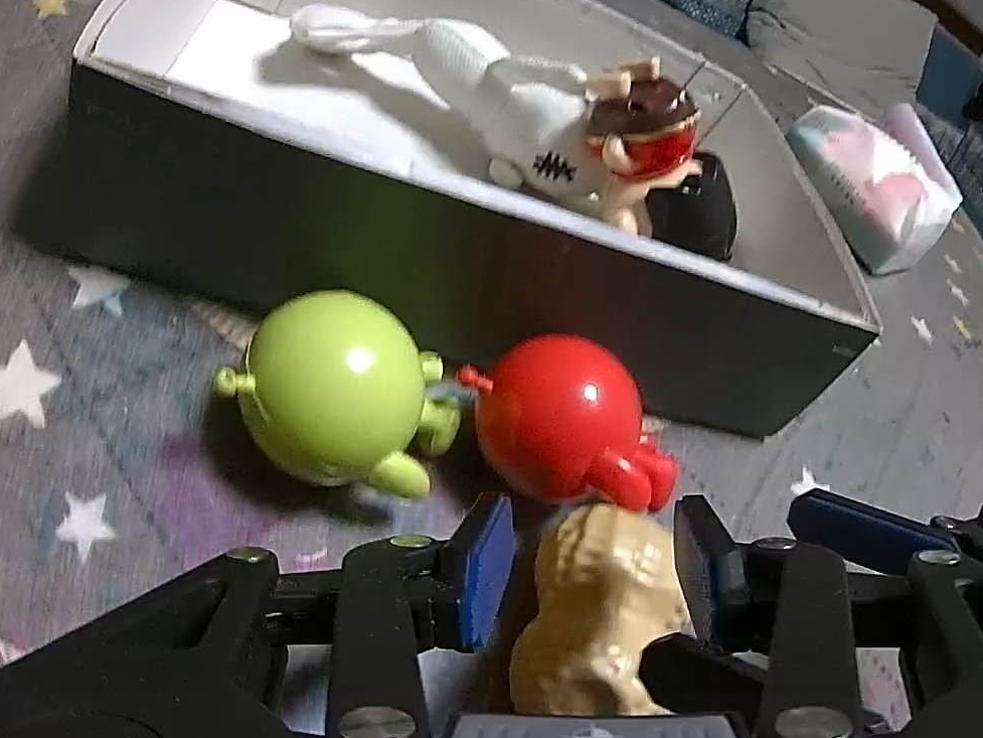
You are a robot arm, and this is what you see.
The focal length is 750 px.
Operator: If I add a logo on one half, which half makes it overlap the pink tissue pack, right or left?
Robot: right
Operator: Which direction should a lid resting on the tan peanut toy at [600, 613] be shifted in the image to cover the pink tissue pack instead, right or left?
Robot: right
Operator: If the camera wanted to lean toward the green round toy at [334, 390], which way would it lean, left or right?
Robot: left
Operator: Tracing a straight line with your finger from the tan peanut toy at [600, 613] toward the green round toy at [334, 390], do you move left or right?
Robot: left
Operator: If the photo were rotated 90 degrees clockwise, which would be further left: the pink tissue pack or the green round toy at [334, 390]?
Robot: the green round toy
